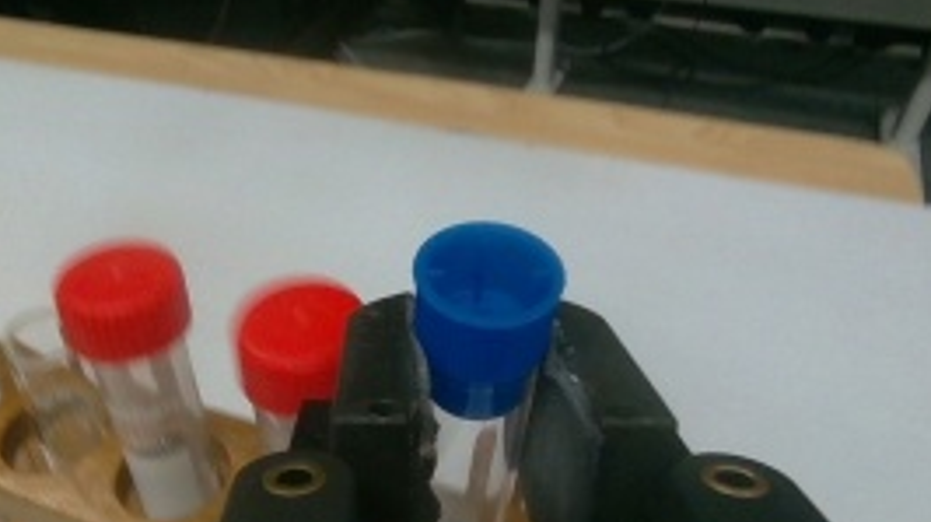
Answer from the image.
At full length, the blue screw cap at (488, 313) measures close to 22 millimeters.
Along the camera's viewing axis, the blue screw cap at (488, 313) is 80 millimeters out.
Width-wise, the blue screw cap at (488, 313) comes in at 15 millimeters.
